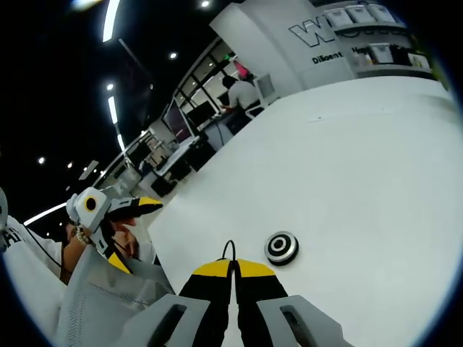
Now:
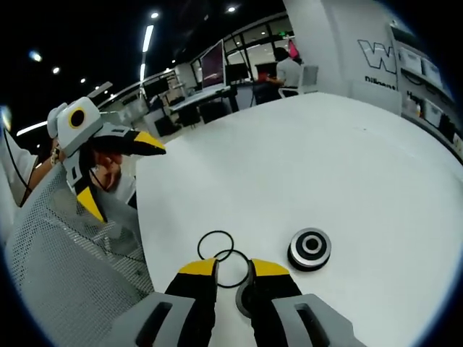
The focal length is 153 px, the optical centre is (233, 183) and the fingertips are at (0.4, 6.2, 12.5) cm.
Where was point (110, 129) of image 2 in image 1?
[117, 203]
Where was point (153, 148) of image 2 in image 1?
[153, 206]
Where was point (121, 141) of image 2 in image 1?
[129, 208]
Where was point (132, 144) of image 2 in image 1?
[138, 208]
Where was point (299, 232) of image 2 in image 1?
[269, 238]
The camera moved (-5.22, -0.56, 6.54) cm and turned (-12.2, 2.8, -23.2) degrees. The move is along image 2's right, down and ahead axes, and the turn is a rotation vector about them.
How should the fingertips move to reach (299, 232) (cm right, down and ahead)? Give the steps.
Same point in image 1: (269, 238)
Lens distortion: too large to triangulate
Depth by eye ≈ 13.6 cm
Right of the camera ≈ 6.6 cm
Down from the camera ≈ 4.8 cm
Offset = (right, down, depth) - fingertips = (6.6, 4.8, 13.6) - (0.4, 6.2, 12.5) = (6.2, -1.4, 1.1) cm
Between the fingers? no
